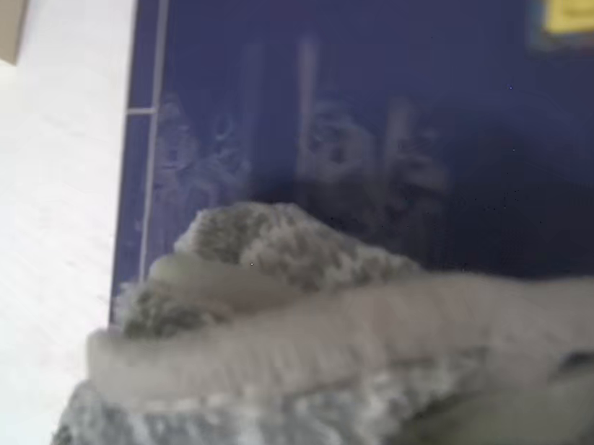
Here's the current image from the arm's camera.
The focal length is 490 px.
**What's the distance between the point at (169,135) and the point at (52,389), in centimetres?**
about 7.6 cm

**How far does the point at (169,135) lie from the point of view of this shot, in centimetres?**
about 11.7 cm

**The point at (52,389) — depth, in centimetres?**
about 12.9 cm

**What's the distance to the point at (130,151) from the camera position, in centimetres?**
about 12.2 cm

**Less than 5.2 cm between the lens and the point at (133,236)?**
no

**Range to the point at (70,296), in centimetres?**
about 12.8 cm

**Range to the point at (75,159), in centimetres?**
about 12.9 cm

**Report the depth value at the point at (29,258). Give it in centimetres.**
about 13.4 cm

